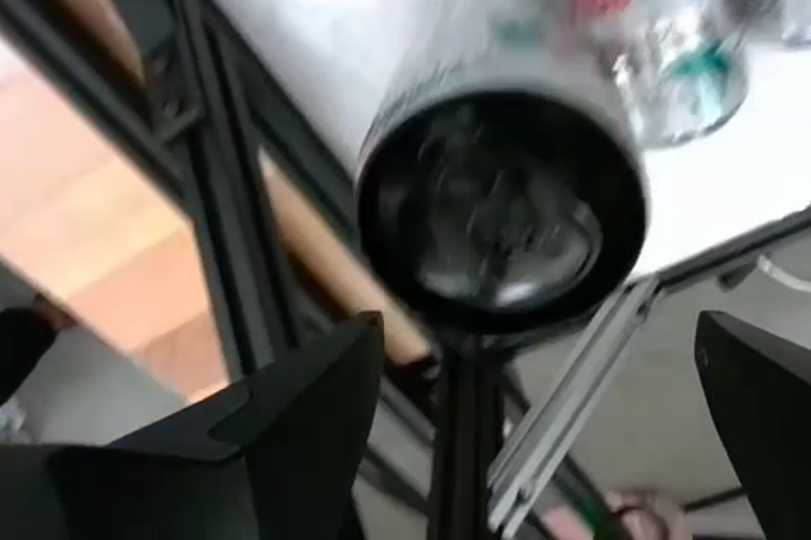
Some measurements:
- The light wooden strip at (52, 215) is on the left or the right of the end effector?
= left
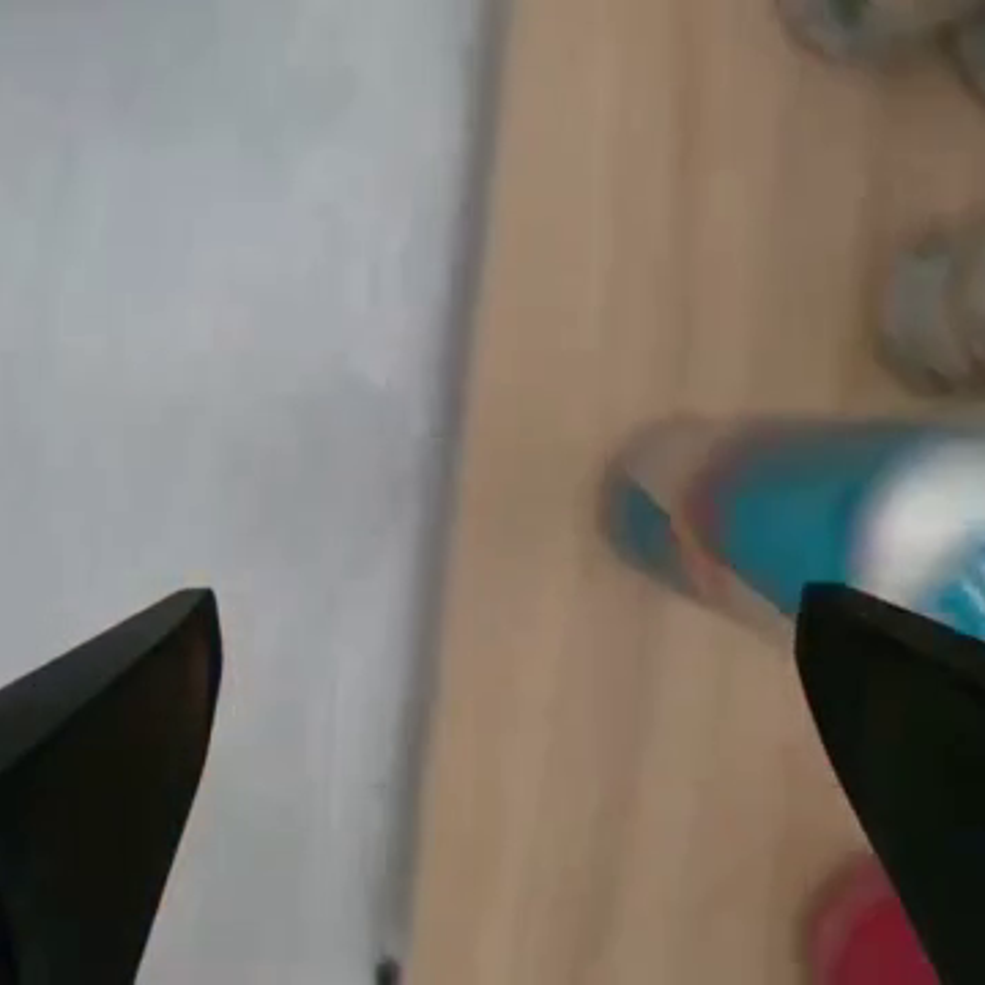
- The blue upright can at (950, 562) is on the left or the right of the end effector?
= right
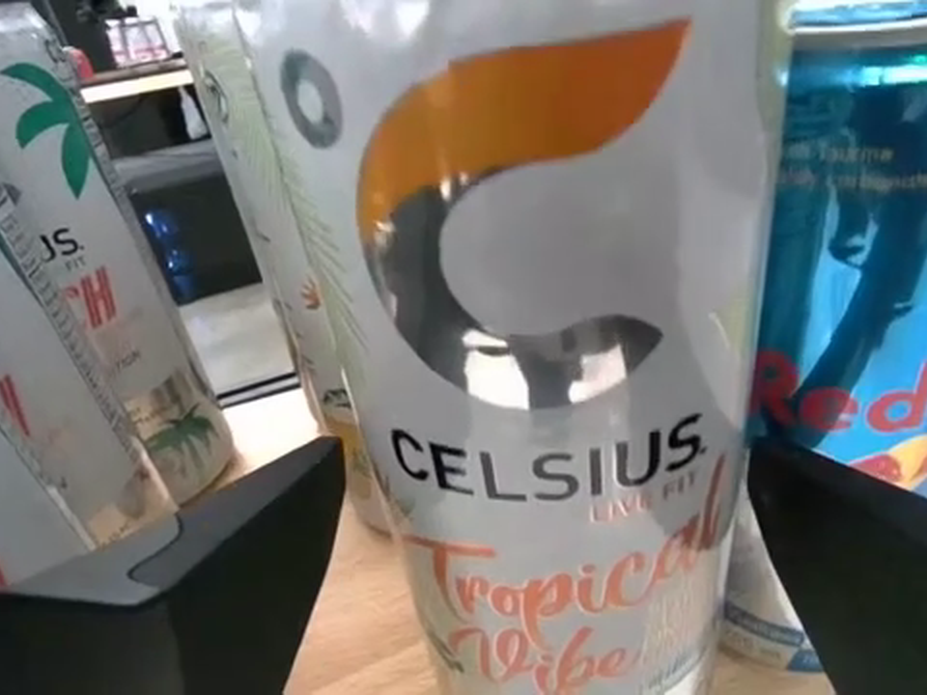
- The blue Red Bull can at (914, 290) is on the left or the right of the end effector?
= right
